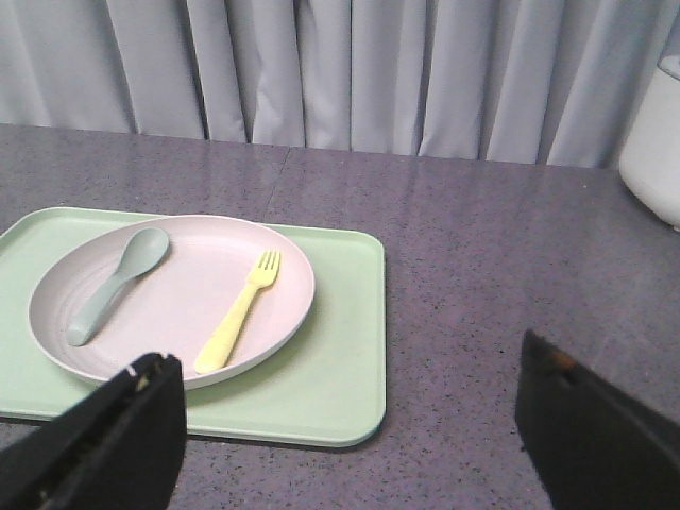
<question>which one closer to gripper, the grey-green spoon at pixel (145, 250) or the fork at pixel (214, 356)? Use a full sentence.</question>
<answer>The jaws are nearer to one of the grey-green spoon at pixel (145, 250) and the fork at pixel (214, 356), namely the fork.</answer>
